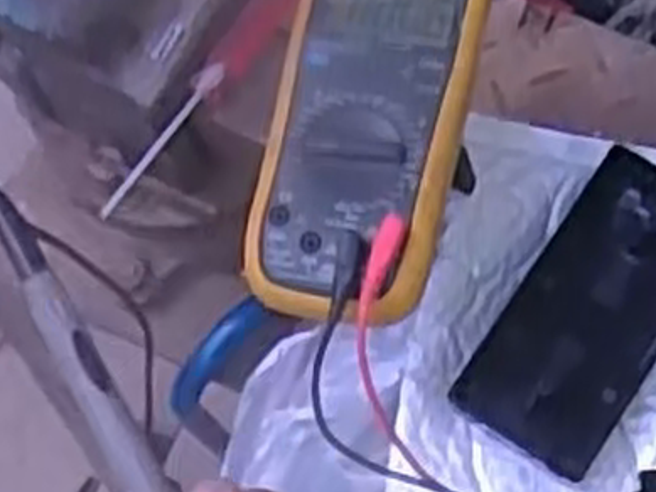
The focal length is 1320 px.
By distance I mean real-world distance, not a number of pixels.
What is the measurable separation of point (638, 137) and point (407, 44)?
0.195 meters

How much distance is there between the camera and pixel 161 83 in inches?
24.59

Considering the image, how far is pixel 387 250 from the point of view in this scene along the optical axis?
21.68 inches

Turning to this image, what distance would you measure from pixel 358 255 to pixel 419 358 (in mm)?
131

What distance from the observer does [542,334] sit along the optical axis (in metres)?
0.676

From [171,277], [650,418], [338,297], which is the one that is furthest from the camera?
[171,277]

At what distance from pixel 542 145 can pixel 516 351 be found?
0.110 m

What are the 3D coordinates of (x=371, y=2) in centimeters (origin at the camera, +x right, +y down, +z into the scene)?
(2.0, -11.0, 59.9)

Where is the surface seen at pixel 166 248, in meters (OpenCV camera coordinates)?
(-0.089, 0.001, 0.727)

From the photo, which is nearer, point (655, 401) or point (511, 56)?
point (655, 401)

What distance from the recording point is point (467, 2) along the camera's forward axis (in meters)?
0.591

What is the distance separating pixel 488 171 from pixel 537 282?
0.207ft

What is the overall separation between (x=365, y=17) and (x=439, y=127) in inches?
2.50

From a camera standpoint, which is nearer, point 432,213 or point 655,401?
point 432,213

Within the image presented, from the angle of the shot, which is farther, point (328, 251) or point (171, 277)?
point (171, 277)

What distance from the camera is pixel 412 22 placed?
59.2 centimetres

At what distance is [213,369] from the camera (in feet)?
2.320

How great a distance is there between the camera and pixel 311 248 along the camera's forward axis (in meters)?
0.567

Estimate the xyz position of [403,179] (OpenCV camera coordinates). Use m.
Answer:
(0.033, -0.029, 0.568)

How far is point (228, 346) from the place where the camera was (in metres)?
0.712

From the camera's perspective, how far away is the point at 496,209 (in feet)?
2.239

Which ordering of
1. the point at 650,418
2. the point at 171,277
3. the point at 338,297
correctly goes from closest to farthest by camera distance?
1. the point at 338,297
2. the point at 650,418
3. the point at 171,277

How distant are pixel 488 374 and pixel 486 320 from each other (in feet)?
0.091
